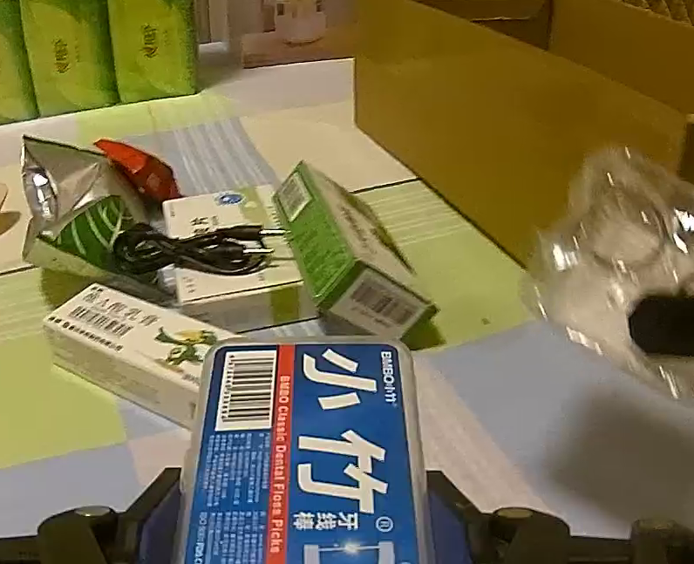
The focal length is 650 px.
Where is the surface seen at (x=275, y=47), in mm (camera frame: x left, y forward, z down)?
(76, 683, -259)

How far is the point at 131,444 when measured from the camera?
10.16 inches

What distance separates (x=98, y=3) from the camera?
0.539 metres

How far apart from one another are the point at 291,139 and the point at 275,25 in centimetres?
21.9

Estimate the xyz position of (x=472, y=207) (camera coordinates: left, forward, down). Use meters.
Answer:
(-0.080, 0.408, -0.048)

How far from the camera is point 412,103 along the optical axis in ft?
1.455

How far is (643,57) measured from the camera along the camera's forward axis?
47.6cm

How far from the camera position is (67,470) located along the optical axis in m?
0.243

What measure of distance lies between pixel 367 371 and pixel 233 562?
2.26 inches

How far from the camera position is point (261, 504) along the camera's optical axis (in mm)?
124

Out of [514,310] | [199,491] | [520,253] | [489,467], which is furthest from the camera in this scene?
[520,253]

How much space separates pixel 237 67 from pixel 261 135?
202mm

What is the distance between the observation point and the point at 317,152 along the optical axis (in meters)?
0.505

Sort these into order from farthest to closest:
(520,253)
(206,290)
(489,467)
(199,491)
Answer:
(520,253) → (206,290) → (489,467) → (199,491)

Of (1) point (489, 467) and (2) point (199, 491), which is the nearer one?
(2) point (199, 491)

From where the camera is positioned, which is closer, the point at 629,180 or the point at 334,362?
the point at 334,362

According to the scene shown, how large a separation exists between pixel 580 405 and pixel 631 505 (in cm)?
5.8

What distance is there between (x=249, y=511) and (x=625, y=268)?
0.123 m

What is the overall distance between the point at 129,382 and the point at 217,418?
0.147m

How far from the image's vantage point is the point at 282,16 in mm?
665

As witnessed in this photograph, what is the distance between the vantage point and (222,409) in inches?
5.63

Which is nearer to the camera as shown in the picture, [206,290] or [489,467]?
[489,467]

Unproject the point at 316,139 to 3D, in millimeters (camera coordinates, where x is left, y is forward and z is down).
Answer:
(25, 526, -117)
